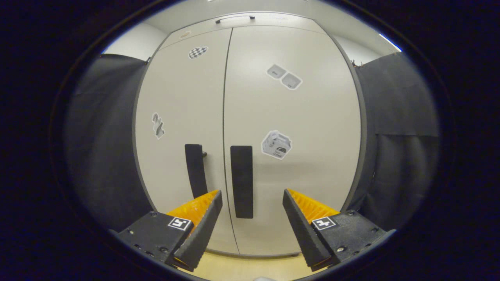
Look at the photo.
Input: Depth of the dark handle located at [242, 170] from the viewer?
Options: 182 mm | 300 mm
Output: 182 mm
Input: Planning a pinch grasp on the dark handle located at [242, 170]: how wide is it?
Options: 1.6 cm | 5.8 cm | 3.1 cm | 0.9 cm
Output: 3.1 cm
